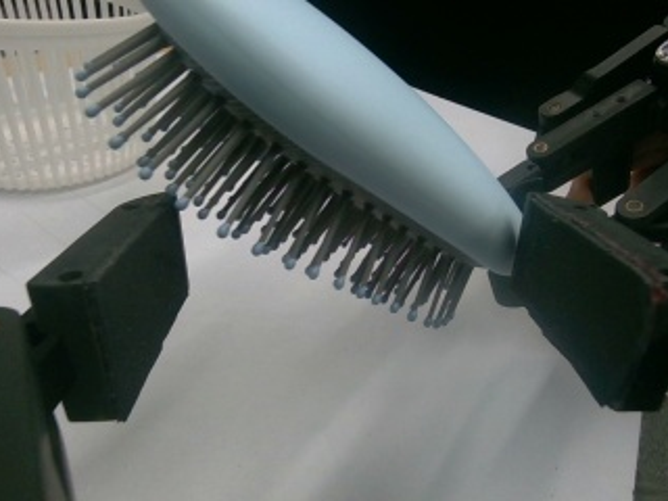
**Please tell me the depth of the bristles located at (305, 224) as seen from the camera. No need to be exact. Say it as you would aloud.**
four inches

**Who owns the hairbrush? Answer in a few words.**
Can't tell from the photo.

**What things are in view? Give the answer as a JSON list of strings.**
["hairbrush", "basket", "gripper jaws", "white surface"]

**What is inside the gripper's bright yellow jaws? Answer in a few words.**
The jaws are black, not yellow; a hairbrush is between them.

